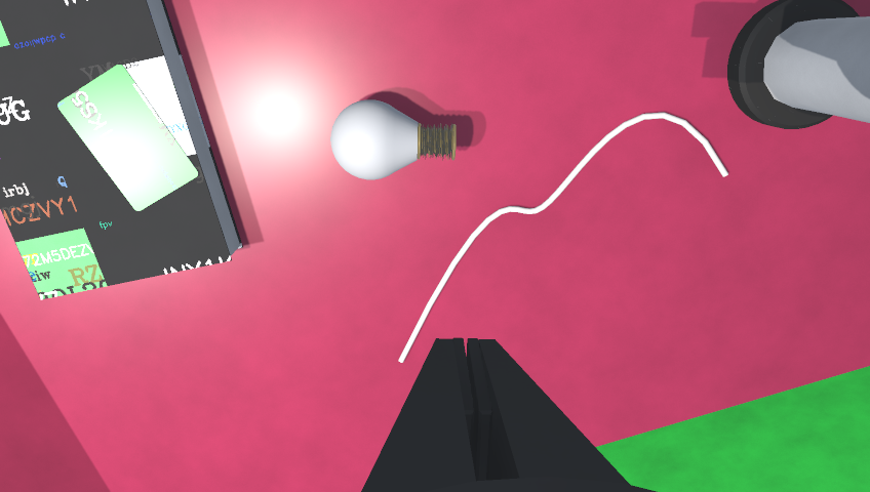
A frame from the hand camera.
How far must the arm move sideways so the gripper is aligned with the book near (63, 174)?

Left 10.1 inches.

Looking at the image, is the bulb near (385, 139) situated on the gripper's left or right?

Left.

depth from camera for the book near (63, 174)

16.9 inches.

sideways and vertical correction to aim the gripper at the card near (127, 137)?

Left 8.2 inches / up 0.4 inches.

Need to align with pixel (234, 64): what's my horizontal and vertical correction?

Left 5.5 inches / up 2.3 inches.

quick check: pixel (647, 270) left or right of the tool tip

Right.

